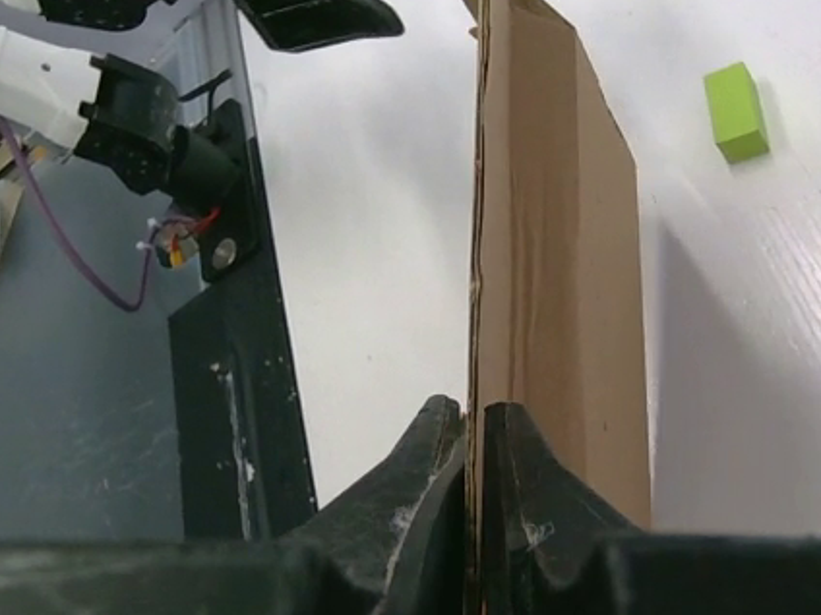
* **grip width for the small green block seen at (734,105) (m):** 0.03
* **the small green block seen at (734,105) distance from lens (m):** 0.43
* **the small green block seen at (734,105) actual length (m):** 0.05
